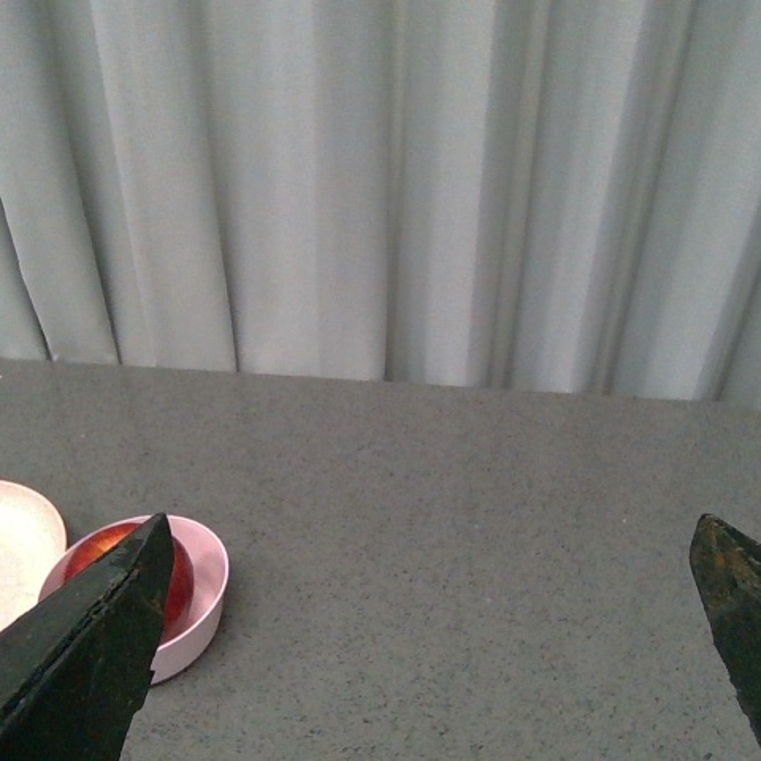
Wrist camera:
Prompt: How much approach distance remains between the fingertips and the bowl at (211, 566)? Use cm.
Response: About 23.4cm along the axis.

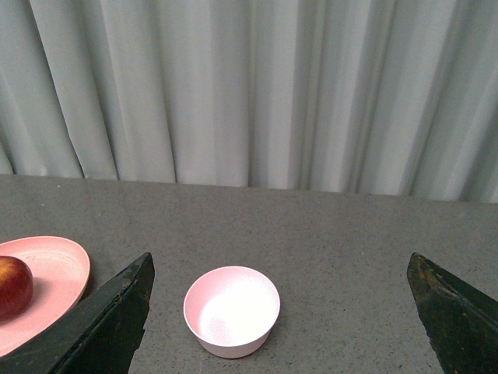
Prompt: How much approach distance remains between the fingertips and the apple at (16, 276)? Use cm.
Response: About 20.7cm along the axis.

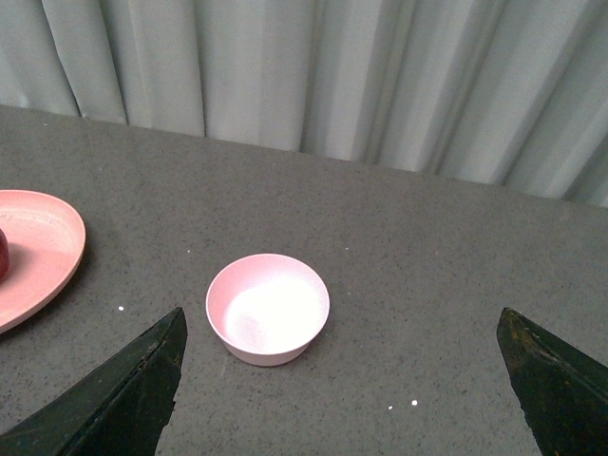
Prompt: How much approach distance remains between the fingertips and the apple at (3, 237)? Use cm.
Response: About 24.7cm along the axis.

